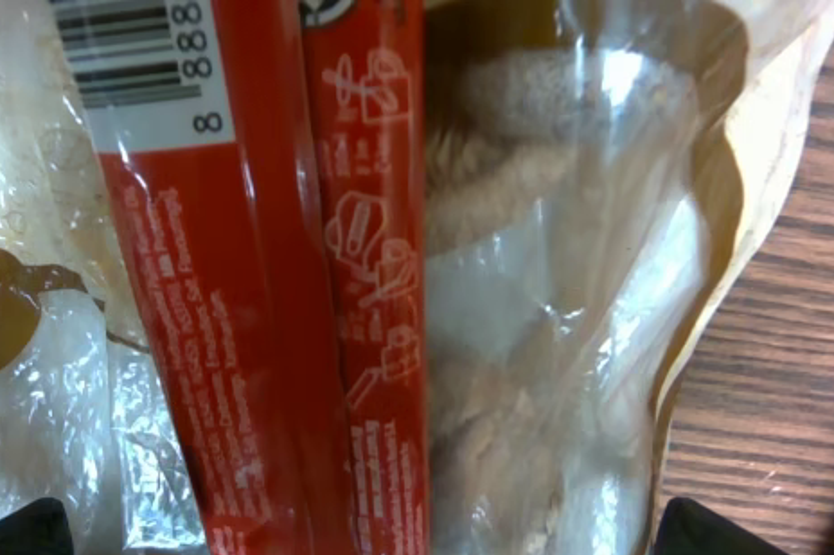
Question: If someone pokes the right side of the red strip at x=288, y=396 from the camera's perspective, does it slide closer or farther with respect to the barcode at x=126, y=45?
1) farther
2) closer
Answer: 2

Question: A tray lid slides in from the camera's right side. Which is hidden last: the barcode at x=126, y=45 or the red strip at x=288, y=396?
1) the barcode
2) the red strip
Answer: 1

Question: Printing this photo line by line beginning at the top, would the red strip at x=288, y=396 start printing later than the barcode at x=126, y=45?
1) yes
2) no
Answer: 1

